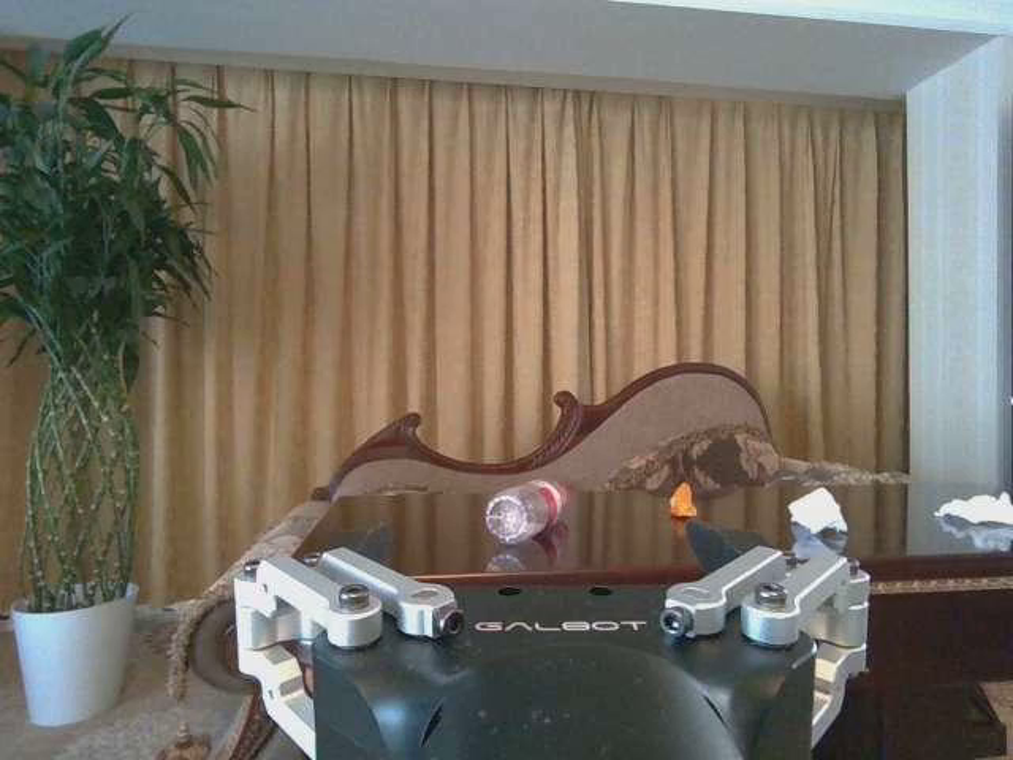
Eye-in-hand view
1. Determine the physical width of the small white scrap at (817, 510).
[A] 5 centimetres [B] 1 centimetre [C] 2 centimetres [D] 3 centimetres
A
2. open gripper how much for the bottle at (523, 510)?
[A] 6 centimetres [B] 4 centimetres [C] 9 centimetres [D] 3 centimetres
A
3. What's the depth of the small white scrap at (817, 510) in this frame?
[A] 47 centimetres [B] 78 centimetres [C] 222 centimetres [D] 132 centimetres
B
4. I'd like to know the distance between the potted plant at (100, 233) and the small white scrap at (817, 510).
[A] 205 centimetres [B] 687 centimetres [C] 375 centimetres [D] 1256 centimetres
A
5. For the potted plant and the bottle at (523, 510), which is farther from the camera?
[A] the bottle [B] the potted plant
B
